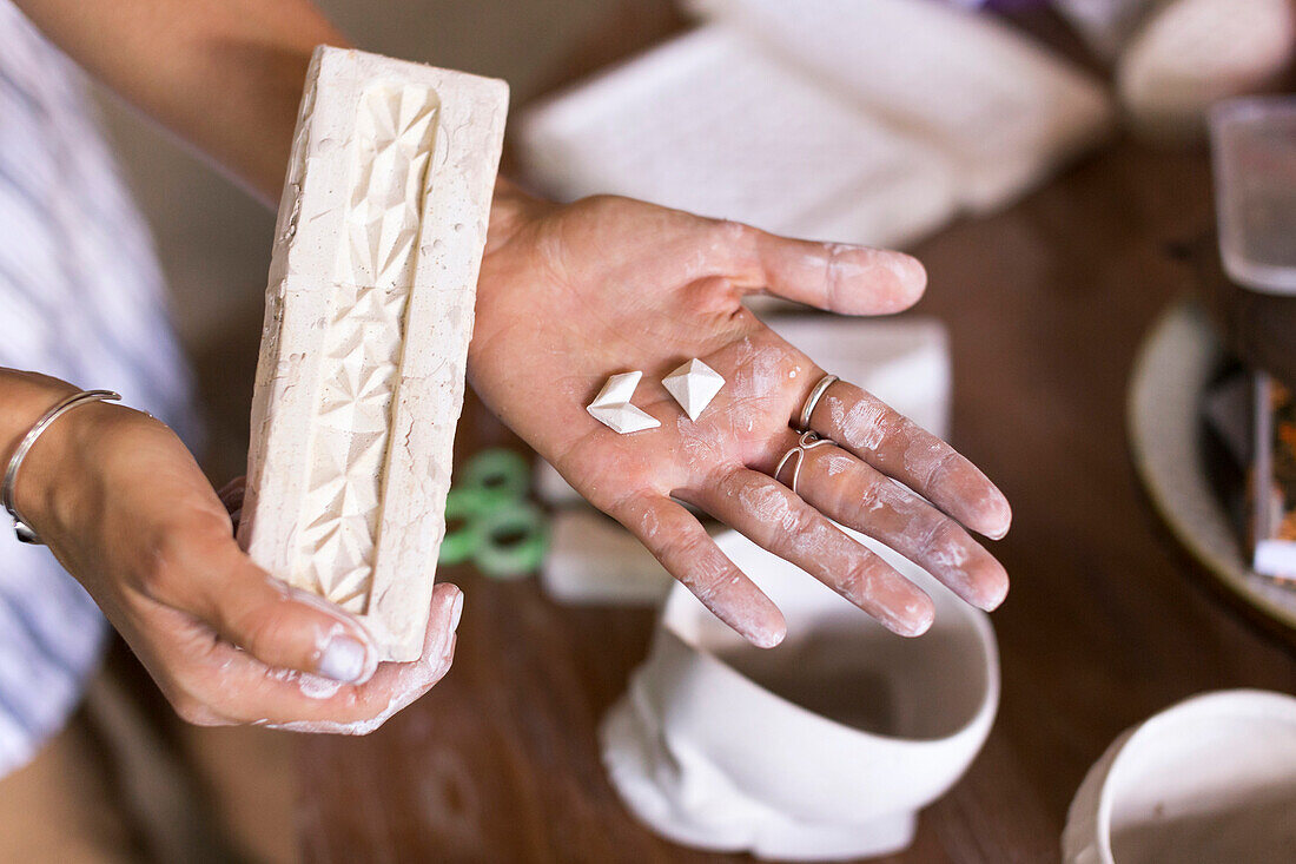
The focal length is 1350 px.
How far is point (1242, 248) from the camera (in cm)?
50.2
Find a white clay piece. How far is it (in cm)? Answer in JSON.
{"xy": [368, 332], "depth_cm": 41.6}
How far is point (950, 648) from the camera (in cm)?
42.1
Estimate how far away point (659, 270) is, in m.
0.47
